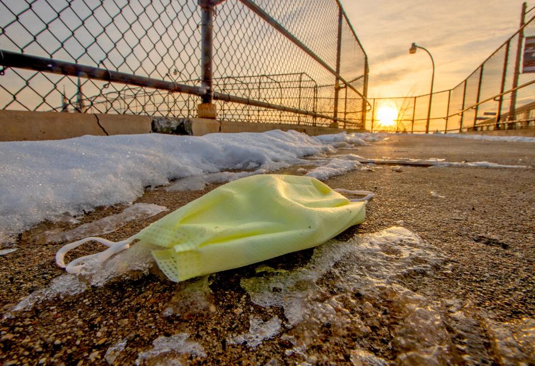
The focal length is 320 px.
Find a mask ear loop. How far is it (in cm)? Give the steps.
Location: (97, 256)
Edges: (56, 261), (133, 239)
Size in the image = sqrt((133 - 56)**2 + (261 - 239)**2) = 80 px
True size ~ 5.5 cm
Distance from the camera = focal length * true size / size in the image = 320 * 5.5 / 80 = 22.0 cm
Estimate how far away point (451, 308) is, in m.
0.18
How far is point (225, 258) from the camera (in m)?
0.19
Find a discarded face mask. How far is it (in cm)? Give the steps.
Location: (239, 226)
Edges: (58, 264), (372, 194)
Size in the image = sqrt((372 - 58)**2 + (264 - 194)**2) = 322 px
True size ~ 22.1 cm
Distance from the camera = focal length * true size / size in the image = 320 * 22.1 / 322 = 22.0 cm
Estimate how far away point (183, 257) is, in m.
0.19
